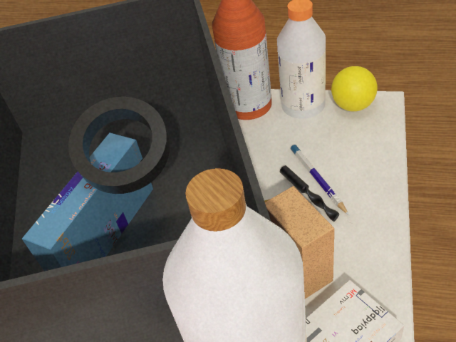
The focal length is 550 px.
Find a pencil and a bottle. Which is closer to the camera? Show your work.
Pencil: pixel (318, 178), depth ≈ 67.8 cm
Bottle: pixel (233, 270), depth ≈ 29.9 cm
Compare the depths: 29.9 < 67.8
Answer: bottle
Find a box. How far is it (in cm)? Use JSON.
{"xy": [87, 211], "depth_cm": 59.1}
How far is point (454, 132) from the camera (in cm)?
171.2
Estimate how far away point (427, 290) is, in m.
1.37
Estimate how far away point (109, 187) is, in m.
0.57
